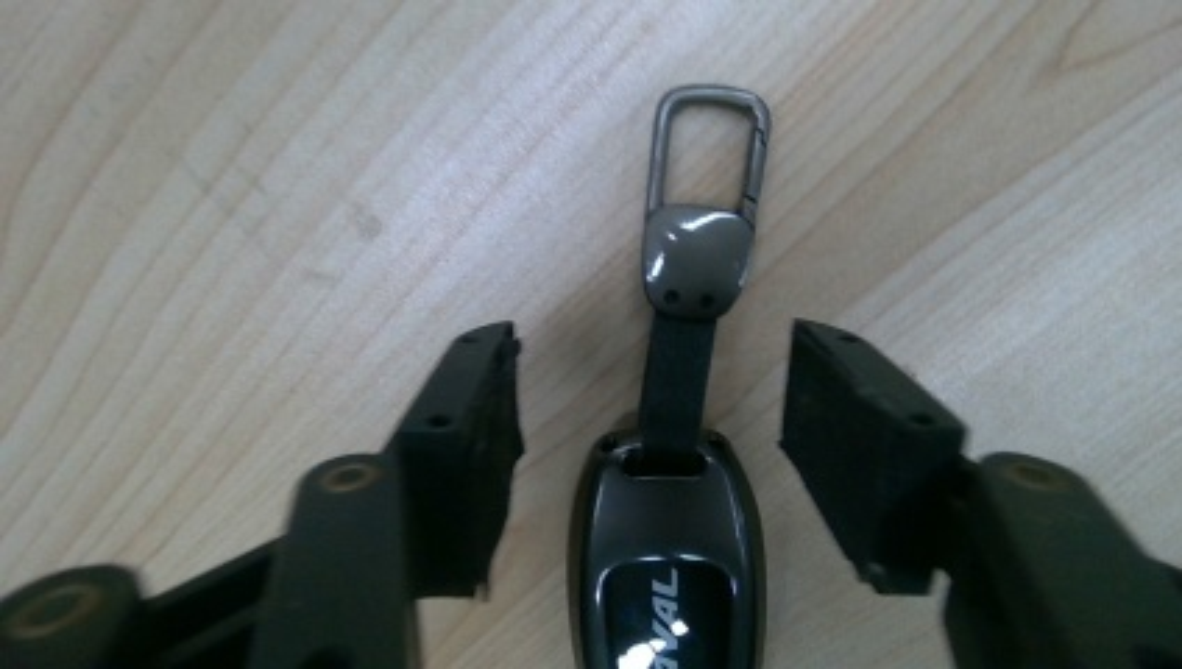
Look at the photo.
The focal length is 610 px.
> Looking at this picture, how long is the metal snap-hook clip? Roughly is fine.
42 millimetres
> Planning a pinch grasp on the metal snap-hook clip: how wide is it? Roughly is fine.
21 millimetres
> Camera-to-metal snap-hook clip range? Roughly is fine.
111 millimetres
